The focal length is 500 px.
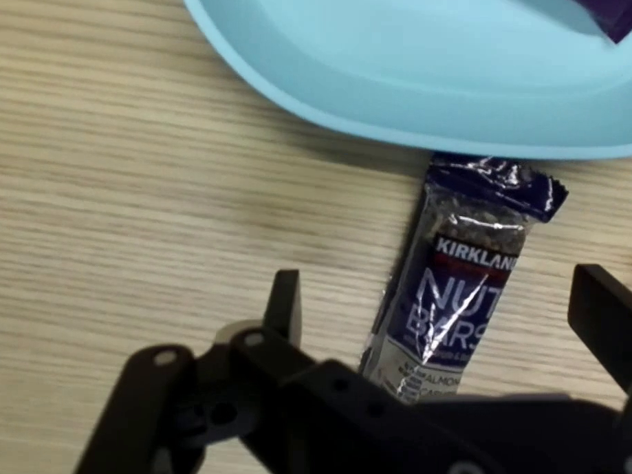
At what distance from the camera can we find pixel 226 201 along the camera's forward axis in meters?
0.191

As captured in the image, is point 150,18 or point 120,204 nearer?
point 150,18

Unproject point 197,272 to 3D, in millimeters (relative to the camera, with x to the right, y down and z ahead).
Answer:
(-46, 14, 200)

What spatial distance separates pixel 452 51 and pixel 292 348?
117mm

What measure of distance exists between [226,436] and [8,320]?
0.444 ft

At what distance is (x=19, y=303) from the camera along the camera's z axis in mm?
205

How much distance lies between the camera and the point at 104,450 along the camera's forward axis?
0.280 feet

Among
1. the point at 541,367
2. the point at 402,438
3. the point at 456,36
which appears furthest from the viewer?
the point at 541,367

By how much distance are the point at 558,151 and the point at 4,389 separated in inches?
9.17

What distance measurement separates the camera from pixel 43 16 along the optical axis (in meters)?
0.170

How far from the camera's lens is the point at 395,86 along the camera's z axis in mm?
173

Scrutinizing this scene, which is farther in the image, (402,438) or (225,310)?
(225,310)

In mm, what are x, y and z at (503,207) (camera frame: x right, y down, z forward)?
(64, -10, 169)

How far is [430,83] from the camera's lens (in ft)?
0.569

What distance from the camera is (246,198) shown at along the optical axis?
0.190m

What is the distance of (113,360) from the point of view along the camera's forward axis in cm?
21.4

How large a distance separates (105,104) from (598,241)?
0.626ft

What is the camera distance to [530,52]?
6.67 inches

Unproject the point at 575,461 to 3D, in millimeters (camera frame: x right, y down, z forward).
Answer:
(43, 37, 81)

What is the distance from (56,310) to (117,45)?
0.347 feet

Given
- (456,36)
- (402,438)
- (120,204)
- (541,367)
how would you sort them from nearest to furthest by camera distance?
(402,438)
(456,36)
(120,204)
(541,367)

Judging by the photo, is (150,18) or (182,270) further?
(182,270)

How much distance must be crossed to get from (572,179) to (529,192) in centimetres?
3.3
